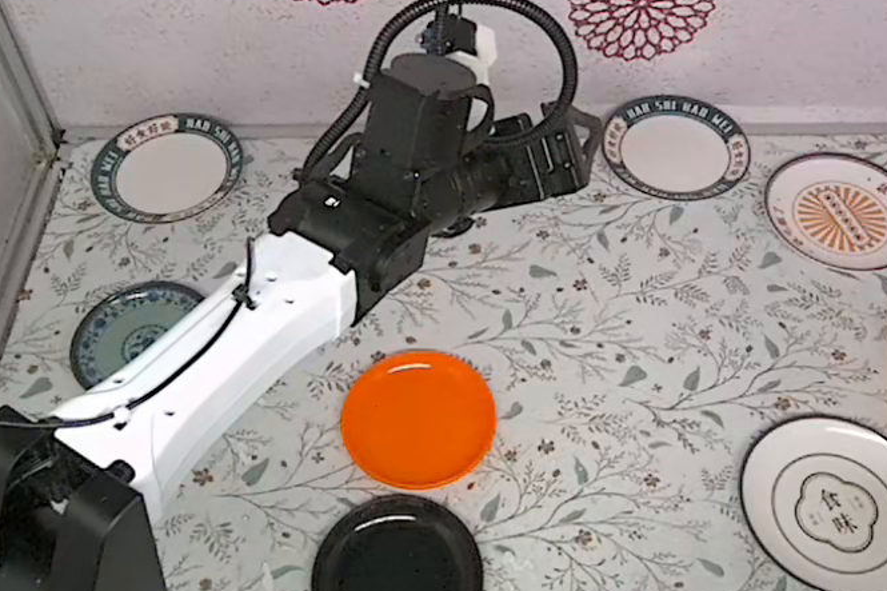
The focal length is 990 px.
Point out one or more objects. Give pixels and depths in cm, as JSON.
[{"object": "orange plastic plate", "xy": [415, 419], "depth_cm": 98.9}, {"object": "black plate", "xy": [398, 579], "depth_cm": 87.6}, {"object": "green rim plate", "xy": [152, 170], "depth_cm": 120.6}]
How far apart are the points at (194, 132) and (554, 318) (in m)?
0.514
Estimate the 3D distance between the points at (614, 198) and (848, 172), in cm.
28.4
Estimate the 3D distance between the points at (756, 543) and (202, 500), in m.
0.514
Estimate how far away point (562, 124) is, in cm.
71.9
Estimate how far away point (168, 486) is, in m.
0.490
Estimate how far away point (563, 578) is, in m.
0.889
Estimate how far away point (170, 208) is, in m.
1.156
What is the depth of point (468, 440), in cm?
96.8
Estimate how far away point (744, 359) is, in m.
1.032
